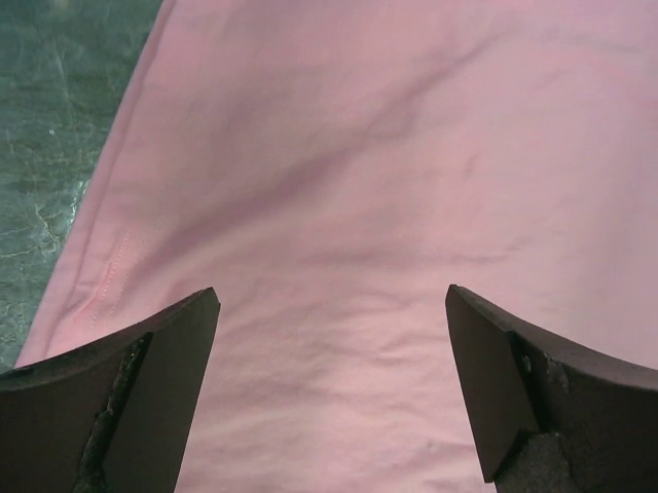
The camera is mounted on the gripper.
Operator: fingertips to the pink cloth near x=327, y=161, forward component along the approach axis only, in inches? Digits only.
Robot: 3.9
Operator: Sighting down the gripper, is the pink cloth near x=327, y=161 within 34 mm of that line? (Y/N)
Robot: Y
